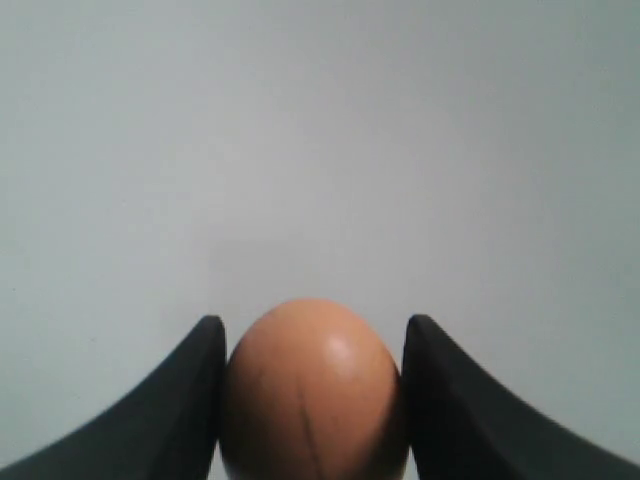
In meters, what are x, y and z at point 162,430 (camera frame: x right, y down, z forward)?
(-0.023, 0.031, 0.073)

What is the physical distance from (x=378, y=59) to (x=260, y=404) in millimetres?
324

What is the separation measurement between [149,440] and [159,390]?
1.4 cm

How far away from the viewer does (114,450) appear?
0.067 meters

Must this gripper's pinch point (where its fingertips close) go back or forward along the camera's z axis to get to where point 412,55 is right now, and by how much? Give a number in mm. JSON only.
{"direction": "forward", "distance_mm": 258}

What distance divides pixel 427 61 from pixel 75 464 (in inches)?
14.57

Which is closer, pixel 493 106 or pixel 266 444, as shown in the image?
pixel 266 444

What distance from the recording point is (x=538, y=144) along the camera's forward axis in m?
0.390

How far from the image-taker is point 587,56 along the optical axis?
1.351 feet

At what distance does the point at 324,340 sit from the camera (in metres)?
0.097

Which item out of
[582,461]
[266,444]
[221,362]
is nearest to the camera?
[582,461]

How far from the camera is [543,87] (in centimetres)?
39.9

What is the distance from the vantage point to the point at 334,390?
90 millimetres

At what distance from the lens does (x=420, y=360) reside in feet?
0.340

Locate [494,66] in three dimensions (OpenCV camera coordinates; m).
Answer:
(0.139, -0.121, 0.393)

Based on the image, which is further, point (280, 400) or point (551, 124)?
point (551, 124)

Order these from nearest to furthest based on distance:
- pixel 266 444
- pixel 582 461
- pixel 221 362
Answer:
1. pixel 582 461
2. pixel 266 444
3. pixel 221 362

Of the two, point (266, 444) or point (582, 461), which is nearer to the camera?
point (582, 461)

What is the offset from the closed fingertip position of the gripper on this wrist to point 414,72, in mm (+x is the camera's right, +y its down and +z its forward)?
(74, -144, 257)

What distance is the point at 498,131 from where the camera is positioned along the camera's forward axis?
384mm

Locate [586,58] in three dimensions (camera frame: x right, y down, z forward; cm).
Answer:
(22.1, -13.3, 41.1)

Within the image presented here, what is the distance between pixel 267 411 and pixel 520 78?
1.245 feet

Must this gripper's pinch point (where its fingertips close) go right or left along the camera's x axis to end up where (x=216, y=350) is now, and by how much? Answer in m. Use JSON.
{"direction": "left", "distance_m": 0.021}

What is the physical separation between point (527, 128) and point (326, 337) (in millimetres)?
348

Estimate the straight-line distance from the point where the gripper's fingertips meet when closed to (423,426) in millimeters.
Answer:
30

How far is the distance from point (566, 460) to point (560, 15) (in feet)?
1.430

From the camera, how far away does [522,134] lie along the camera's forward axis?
38.9cm
